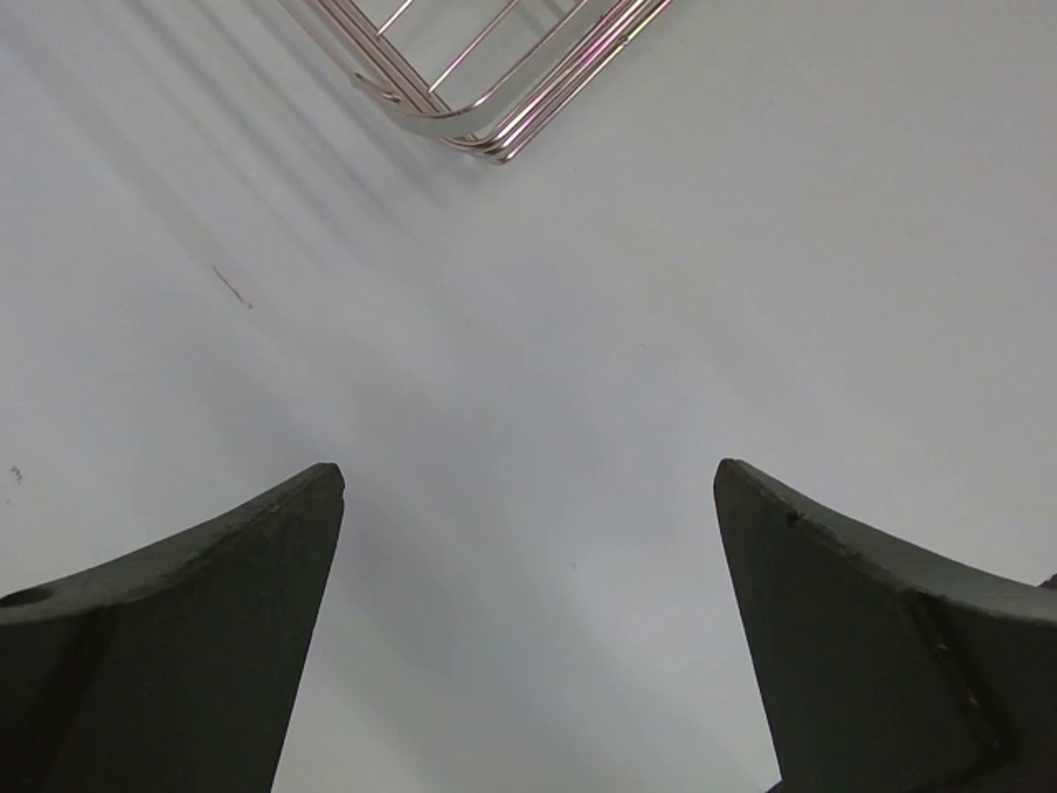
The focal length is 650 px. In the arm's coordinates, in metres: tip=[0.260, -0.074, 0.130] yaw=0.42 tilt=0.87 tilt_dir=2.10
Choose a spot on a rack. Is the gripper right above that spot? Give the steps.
Rack: pixel (496, 99)
Spot straight below the gripper: (568, 437)
Error right in the image ~ -0.029 m
Error up in the image ~ 0.141 m
Image right, in the arm's axes = (cos(yaw), sin(yaw)) = (cos(0.42), sin(0.42)) = (0.913, 0.408)
Image up, in the arm's axes = (-sin(yaw), cos(yaw)) = (-0.408, 0.913)
Move = error right * image right + error up * image up = -0.029 * (0.913, 0.408) + 0.141 * (-0.408, 0.913) = (-0.084, 0.117) m
New position = tip + move = (0.260, -0.074) + (-0.084, 0.117) = (0.176, 0.043) m
Length of the move = sqrt((-0.084)**2 + 0.117**2) = 0.144 m
Lined up (within 0.02 m)? 0.144 >= 0.02, so no
